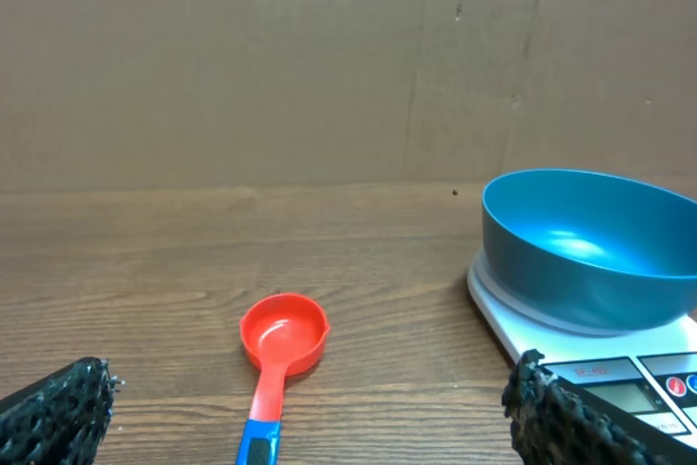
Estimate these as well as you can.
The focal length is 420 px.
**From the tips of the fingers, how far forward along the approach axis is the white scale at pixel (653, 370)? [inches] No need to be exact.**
6 in

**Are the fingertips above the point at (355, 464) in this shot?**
yes

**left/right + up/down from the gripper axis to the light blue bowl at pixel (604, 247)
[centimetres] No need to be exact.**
right by 26 cm, then down by 10 cm

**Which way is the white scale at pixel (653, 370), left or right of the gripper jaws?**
right

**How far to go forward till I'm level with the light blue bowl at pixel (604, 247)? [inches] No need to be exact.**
10 in

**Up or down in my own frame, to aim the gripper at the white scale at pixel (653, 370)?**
down

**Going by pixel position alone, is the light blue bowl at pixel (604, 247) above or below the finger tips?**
above

